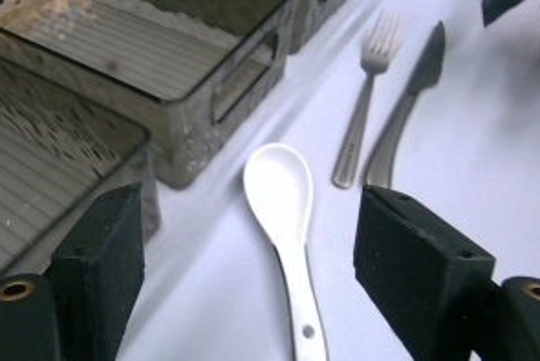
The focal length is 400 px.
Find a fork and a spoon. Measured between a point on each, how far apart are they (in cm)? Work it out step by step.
Fork: at (379, 48), depth ≈ 35.3 cm
Spoon: at (277, 173), depth ≈ 26.8 cm
Difference across the image ≈ 15.5 cm
Depth difference = 35.3 - 26.8 = 8.5 cm
Straight-line distance = √(difference across the image² + depth difference²) = √(15.5² + 8.5²) = 17.7 cm
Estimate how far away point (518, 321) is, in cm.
6.0
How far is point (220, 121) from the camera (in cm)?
25.9
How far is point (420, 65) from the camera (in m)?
0.342
